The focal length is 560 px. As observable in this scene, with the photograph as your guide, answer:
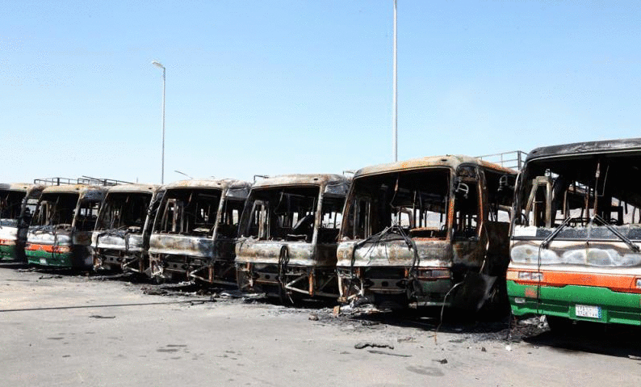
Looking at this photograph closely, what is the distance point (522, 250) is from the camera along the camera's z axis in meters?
7.57

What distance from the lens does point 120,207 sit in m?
16.6

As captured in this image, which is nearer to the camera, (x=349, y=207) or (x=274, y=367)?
(x=274, y=367)

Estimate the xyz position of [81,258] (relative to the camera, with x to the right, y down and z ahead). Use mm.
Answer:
(-6928, 1876, 16264)

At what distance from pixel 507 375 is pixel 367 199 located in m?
5.22

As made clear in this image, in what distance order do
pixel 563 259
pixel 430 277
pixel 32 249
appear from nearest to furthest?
1. pixel 563 259
2. pixel 430 277
3. pixel 32 249

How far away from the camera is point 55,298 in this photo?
1167 centimetres

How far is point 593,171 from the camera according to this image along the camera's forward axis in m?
7.48

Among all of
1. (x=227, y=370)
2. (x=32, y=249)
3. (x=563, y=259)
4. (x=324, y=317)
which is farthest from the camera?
(x=32, y=249)

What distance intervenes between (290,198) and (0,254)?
1070cm

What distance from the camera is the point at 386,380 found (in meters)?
5.61

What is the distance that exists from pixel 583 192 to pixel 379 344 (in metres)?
3.48

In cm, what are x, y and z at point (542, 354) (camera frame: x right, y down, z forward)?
(279, 202, 704)

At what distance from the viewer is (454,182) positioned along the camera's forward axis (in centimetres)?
861

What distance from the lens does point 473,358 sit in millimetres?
6756

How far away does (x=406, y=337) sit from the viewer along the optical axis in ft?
26.7

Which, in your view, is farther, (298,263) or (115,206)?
(115,206)

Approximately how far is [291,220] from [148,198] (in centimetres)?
521

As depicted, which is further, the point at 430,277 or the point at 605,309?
the point at 430,277

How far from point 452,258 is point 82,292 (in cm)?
870

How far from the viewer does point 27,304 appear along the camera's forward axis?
10.6 m

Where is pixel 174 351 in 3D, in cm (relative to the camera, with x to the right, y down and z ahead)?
(-176, 191, 676)

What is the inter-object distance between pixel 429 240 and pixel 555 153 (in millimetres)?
2220
